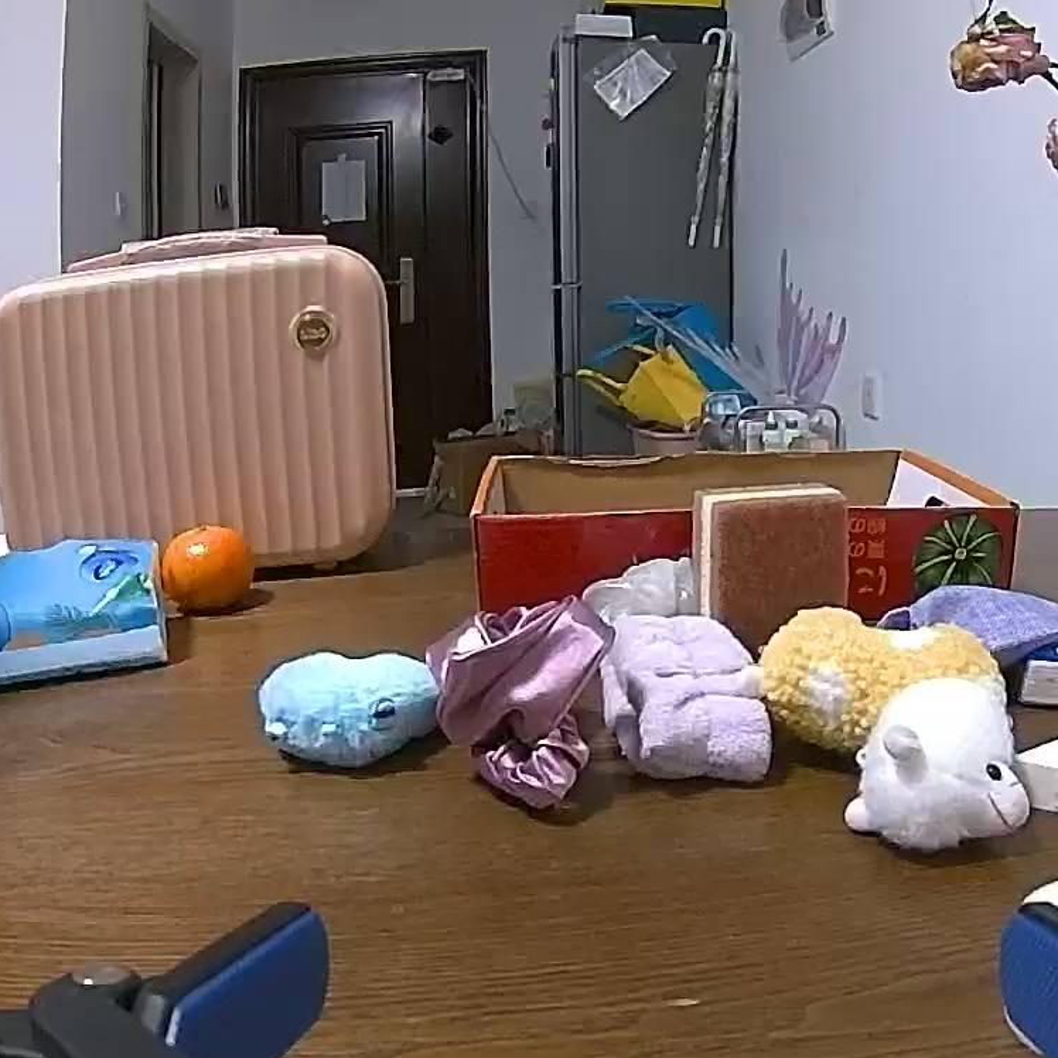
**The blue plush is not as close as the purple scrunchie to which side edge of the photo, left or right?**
right

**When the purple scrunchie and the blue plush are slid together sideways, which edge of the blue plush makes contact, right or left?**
right

